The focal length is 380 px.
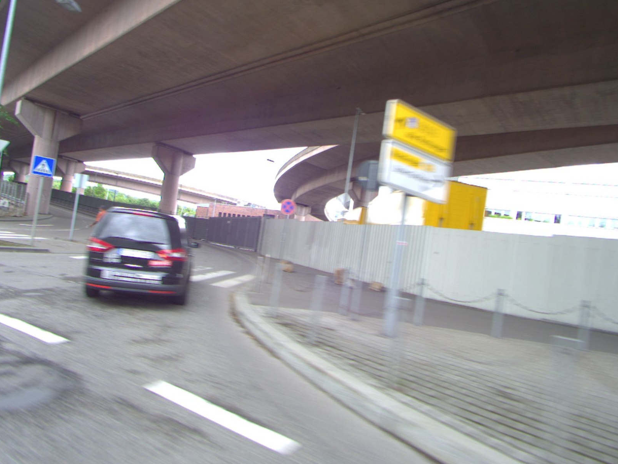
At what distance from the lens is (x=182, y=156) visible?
153 feet

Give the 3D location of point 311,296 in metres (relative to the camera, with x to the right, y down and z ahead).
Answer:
(0.06, 1.71, 10.46)

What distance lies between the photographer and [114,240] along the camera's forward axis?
6115 mm

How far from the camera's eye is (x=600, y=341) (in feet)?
29.6

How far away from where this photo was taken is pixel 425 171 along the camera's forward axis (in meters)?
6.55

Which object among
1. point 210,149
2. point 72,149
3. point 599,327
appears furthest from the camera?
point 72,149

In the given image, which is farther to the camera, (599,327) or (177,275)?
(599,327)

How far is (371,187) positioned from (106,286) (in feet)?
16.3

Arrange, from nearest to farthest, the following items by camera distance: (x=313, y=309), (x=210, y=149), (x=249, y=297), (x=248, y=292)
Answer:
1. (x=313, y=309)
2. (x=249, y=297)
3. (x=248, y=292)
4. (x=210, y=149)

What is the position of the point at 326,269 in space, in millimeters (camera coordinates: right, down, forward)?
(855, 1846, 19360)

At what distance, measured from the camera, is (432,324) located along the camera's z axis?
8231 millimetres

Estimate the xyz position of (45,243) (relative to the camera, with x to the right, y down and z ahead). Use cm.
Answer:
(-1039, 41, 1452)

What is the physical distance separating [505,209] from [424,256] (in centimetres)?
4710

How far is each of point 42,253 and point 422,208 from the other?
13.7 meters

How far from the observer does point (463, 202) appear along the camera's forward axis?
1568 centimetres

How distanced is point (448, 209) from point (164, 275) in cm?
1223

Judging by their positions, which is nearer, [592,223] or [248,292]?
[248,292]

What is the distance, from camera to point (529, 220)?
52989 mm

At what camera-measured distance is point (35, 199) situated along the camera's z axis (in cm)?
3513

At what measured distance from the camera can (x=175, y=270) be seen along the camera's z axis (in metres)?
6.39

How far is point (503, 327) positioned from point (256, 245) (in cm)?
2014

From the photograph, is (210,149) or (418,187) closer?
(418,187)

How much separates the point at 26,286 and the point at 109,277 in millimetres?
2210
